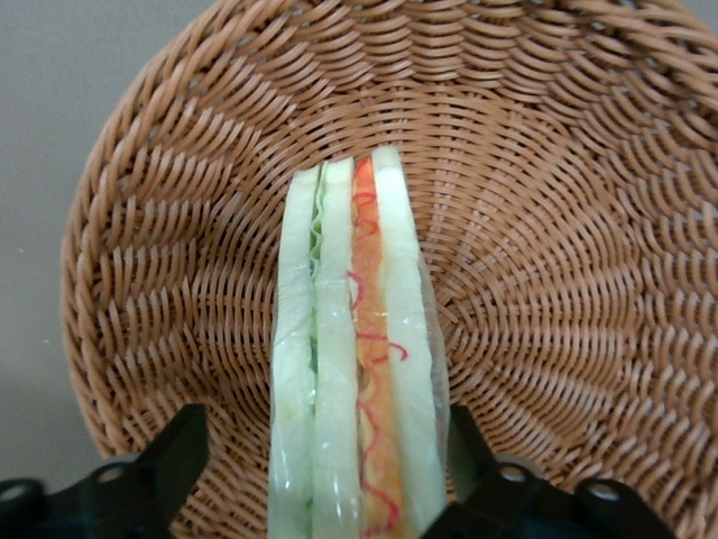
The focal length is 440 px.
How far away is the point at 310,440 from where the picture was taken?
0.12 meters

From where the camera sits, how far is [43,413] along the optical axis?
0.25 m

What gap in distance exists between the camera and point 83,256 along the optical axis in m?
0.17

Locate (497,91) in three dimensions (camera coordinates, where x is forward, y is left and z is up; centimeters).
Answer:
(18.9, -5.9, 8.0)

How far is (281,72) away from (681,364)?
0.21 metres

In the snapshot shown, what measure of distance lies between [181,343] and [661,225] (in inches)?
8.94

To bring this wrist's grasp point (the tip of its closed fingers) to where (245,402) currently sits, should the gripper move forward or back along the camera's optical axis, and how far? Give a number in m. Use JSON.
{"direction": "forward", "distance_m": 0.063}

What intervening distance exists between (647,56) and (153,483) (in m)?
0.20

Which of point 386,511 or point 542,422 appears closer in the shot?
point 386,511

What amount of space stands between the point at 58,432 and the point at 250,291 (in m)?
0.15

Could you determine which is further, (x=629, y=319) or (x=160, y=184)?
(x=629, y=319)

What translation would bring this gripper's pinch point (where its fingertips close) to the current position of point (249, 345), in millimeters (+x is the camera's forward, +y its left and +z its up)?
(56, 45, 17)

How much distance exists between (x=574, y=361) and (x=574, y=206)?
2.95 inches

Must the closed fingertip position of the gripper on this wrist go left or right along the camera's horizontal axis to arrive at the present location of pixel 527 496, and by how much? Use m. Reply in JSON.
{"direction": "right", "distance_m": 0.050}

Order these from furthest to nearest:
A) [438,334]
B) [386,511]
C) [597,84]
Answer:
1. [597,84]
2. [438,334]
3. [386,511]

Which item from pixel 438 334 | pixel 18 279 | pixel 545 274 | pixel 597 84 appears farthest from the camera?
pixel 18 279

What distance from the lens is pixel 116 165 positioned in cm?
16.0

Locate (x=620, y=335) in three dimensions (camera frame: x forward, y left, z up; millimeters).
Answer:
(207, -124, -29)

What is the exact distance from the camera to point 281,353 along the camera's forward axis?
136 millimetres

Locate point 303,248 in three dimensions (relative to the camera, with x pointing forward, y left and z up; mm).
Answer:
(154, 21, 9)

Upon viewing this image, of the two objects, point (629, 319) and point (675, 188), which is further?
point (629, 319)

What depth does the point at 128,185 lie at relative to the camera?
0.551 ft

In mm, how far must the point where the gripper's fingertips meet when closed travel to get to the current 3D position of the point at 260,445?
88

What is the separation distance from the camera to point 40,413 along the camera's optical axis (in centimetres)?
24.7

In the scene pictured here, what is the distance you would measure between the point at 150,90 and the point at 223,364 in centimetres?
13.1

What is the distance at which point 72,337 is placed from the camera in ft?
0.58

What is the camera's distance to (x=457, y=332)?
21.5 centimetres
